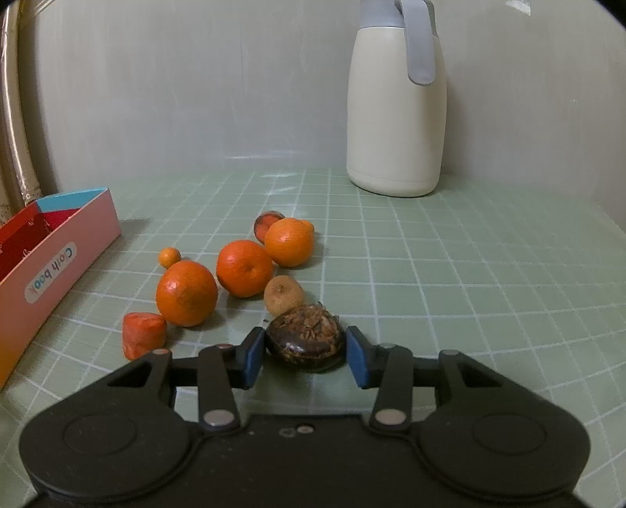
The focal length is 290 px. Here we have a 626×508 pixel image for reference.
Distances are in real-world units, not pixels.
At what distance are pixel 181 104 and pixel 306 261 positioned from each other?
39.8 centimetres

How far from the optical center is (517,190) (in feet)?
1.258

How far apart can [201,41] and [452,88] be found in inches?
16.31

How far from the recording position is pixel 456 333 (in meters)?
0.168

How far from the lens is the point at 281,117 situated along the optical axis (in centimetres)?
42.3

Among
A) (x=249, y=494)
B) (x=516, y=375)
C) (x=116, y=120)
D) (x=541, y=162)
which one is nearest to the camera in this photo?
(x=249, y=494)

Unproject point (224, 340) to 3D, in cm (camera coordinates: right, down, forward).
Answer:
(-5.1, 4.8, 17.3)

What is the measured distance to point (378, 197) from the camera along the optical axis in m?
0.344

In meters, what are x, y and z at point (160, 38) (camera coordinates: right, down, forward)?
(-0.255, -0.400, 0.347)

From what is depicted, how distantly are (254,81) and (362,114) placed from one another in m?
0.206

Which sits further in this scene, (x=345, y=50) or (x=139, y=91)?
(x=139, y=91)

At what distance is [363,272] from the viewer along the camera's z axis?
22.5 cm

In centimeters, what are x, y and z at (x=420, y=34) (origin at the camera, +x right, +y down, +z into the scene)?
(11.0, -22.1, 19.6)

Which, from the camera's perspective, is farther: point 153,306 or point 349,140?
point 349,140

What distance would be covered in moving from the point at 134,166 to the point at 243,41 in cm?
32.9

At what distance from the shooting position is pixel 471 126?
1.244ft

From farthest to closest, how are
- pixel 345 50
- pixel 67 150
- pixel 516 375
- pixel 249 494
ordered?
pixel 67 150, pixel 345 50, pixel 516 375, pixel 249 494

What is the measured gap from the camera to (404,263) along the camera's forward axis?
23.2 cm

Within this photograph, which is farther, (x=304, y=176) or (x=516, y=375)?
(x=304, y=176)

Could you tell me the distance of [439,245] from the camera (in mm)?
253

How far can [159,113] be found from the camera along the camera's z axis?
43.3cm

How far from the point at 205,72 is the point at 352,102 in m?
0.265

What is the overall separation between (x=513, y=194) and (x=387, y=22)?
31.9cm
